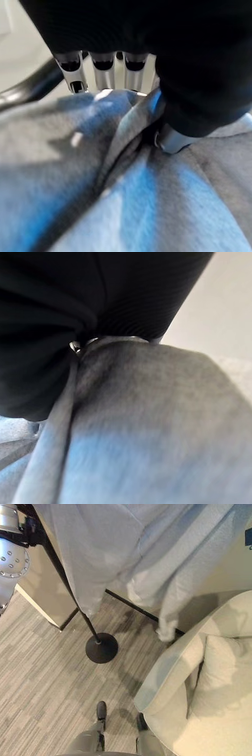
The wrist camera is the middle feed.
the surface at column 48, row 467 depth (from camera) ... 2in
the surface at column 215, row 477 distance from lens ... 3in
the surface at column 147, row 402 distance from lens ... 3in
distance camera to the surface at column 200, row 394 ... 4in
distance camera to the surface at column 234, row 461 ... 3in
